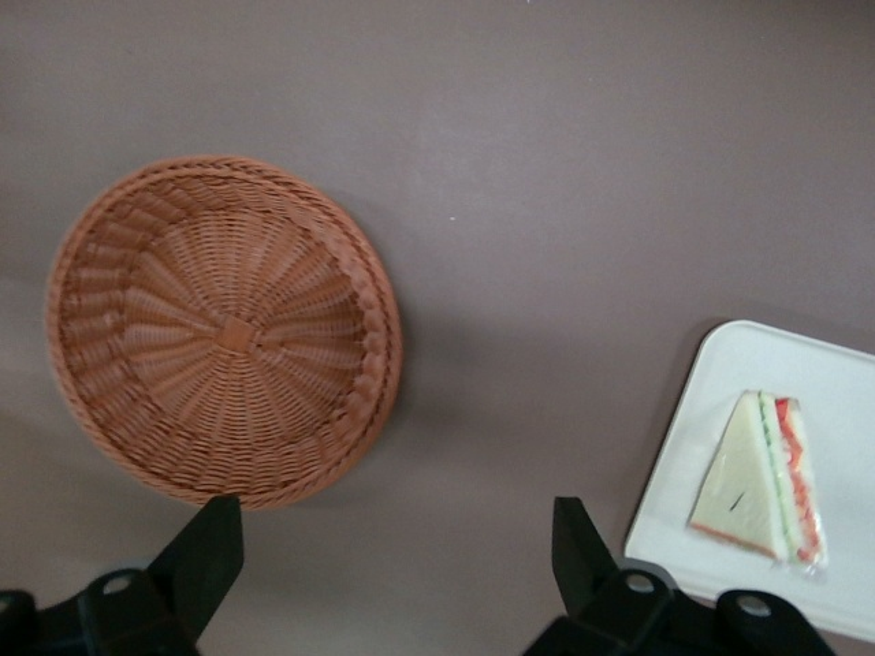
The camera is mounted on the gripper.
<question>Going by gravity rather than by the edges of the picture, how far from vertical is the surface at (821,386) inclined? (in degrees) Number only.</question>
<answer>89</answer>
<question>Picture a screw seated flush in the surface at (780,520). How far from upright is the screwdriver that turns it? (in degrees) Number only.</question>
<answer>47</answer>
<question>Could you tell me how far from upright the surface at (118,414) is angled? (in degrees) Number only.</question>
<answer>30</answer>
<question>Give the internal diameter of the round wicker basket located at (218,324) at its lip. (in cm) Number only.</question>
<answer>27.6</answer>
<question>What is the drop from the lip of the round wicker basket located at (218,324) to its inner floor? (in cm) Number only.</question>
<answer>4.5</answer>
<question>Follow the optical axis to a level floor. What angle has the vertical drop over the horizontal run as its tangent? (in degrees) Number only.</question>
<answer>80</answer>
